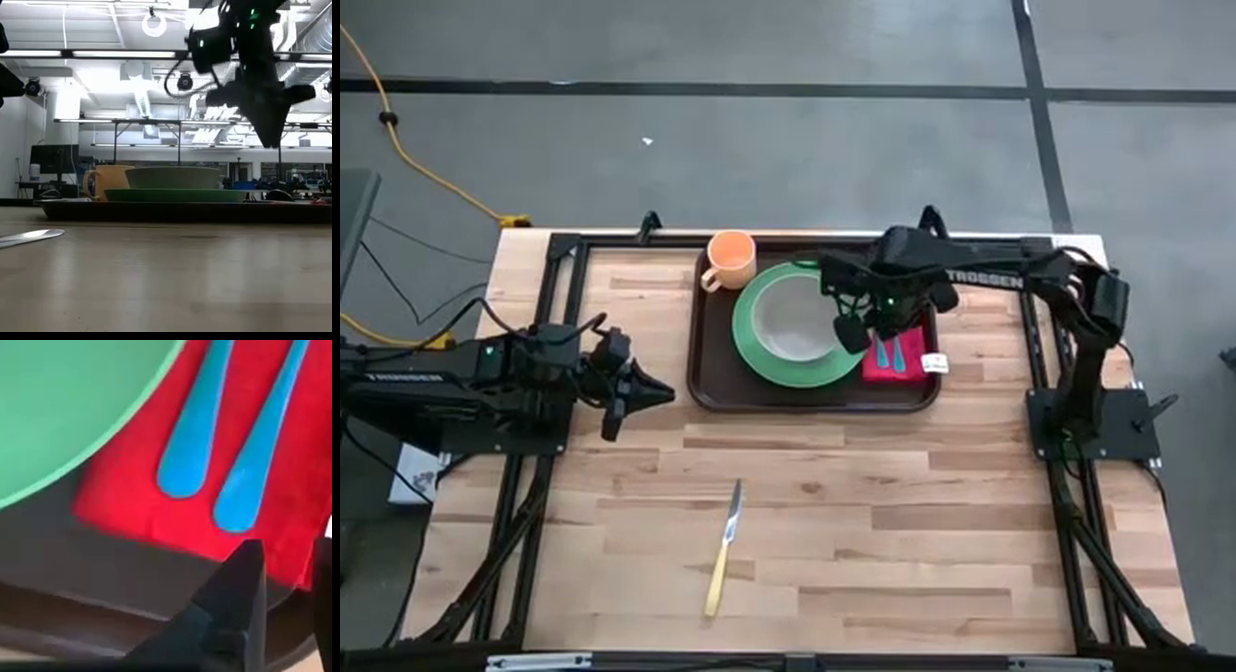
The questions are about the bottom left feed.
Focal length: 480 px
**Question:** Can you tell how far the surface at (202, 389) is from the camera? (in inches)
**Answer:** 7.4 inches

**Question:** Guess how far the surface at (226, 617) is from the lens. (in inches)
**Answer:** 2.7 inches

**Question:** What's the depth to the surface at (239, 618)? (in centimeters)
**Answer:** 6.7 centimeters

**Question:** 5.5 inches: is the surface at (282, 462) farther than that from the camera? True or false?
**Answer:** true

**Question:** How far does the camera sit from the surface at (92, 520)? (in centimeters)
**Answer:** 20.4 centimeters

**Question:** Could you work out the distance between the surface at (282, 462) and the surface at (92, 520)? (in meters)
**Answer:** 0.085 meters

